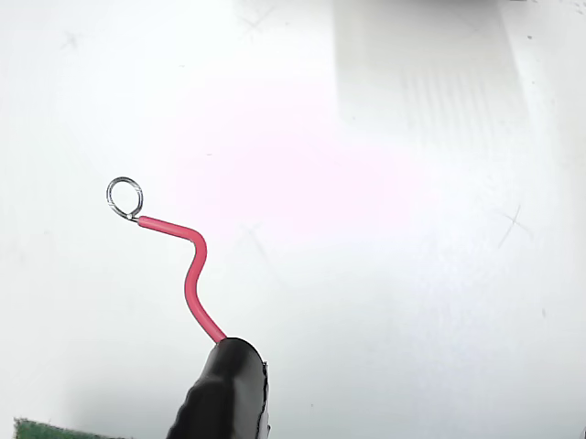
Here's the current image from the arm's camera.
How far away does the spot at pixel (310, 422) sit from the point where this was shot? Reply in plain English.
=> From where the picture was taken, the spot at pixel (310, 422) is about 22.8 centimeters away.
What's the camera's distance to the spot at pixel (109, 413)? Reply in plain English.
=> The estimated depth of the spot at pixel (109, 413) from the camera is 23.2 centimeters.
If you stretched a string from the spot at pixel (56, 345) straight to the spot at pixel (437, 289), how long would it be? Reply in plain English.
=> The straight-line distance between the spot at pixel (56, 345) and the spot at pixel (437, 289) is 16.2 centimeters.
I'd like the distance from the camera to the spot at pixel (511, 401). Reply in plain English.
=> The distance between the camera and the spot at pixel (511, 401) comes out to 22.5 centimeters.
